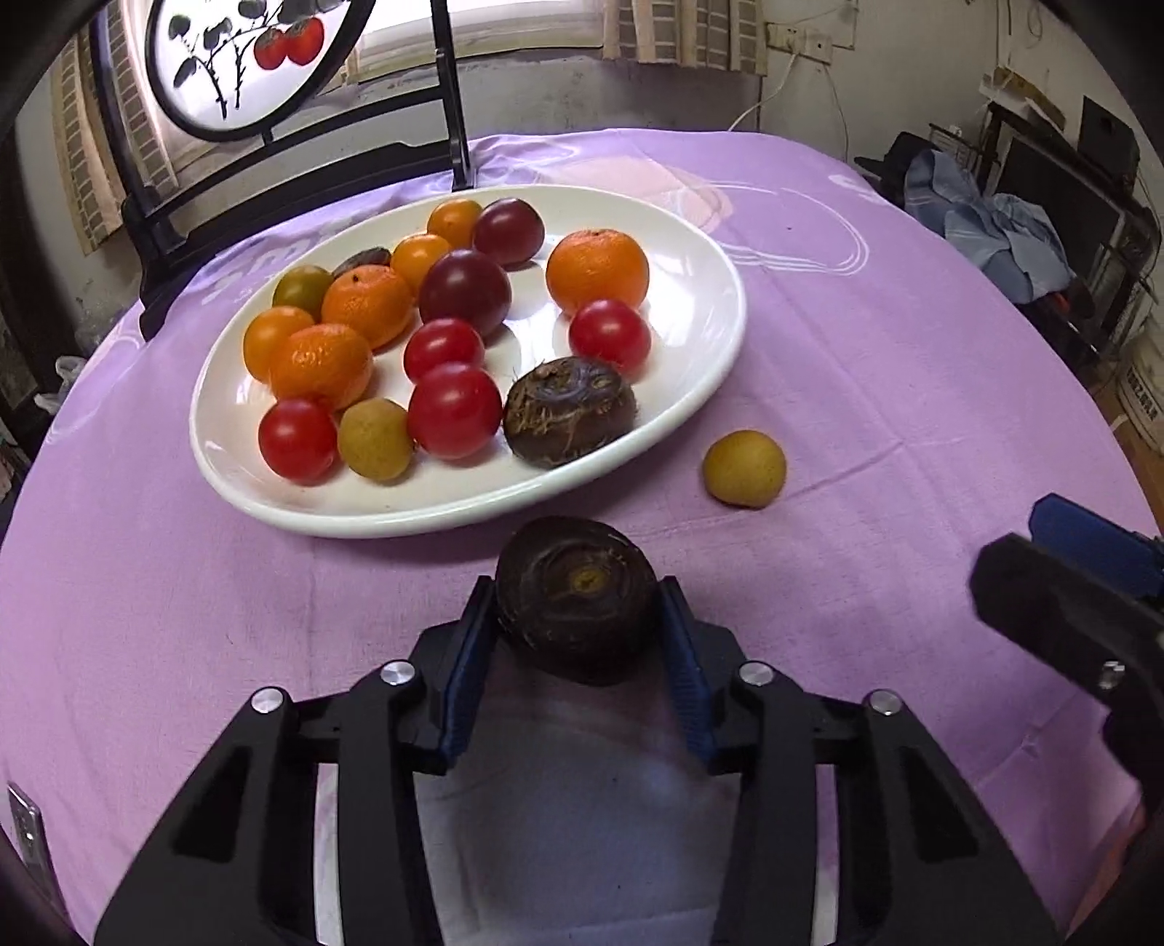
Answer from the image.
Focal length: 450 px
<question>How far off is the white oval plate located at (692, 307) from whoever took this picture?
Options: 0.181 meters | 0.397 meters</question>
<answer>0.181 meters</answer>
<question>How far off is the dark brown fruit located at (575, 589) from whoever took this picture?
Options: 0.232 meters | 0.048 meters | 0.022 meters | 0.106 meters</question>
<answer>0.106 meters</answer>
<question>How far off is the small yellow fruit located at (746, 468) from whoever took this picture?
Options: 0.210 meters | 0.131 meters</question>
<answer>0.131 meters</answer>
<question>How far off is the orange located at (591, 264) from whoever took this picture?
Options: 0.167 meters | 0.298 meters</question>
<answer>0.167 meters</answer>
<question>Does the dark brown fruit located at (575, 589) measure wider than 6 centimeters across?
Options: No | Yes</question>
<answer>No</answer>
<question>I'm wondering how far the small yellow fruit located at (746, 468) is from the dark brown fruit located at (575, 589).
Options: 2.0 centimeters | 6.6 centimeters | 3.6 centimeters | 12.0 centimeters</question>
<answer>6.6 centimeters</answer>
